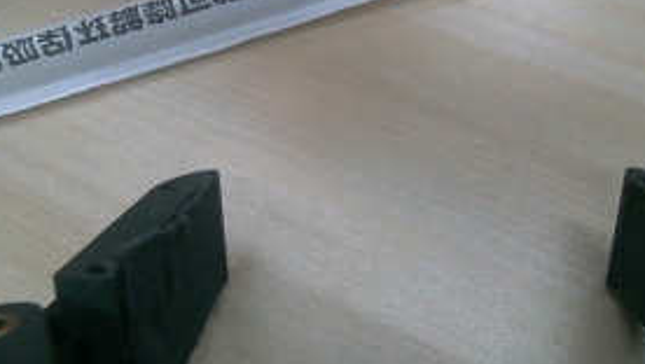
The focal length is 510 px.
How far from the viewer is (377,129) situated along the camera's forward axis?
121 mm

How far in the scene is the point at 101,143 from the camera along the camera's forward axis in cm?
12.5

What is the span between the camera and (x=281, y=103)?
12.6 centimetres

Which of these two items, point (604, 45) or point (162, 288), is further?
point (604, 45)

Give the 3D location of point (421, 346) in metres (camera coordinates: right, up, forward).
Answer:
(0.019, -0.032, 0.098)

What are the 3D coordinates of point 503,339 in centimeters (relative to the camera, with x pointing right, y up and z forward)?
(3.5, -3.1, 9.7)

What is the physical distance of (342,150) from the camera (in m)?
0.119

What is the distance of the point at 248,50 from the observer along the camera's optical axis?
0.440 ft

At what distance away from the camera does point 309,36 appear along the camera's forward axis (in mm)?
135

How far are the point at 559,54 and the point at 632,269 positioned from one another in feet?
0.222

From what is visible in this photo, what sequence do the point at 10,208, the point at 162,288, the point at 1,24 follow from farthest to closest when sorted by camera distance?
the point at 1,24 > the point at 10,208 > the point at 162,288

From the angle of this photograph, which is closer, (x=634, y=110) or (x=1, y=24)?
(x=634, y=110)

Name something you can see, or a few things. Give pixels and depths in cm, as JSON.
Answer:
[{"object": "white paper-wrapped straw", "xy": [227, 8], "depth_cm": 13.0}]

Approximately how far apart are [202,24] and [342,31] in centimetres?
3.6

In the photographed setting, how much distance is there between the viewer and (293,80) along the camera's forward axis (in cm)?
12.9

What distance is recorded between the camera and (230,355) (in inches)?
3.98
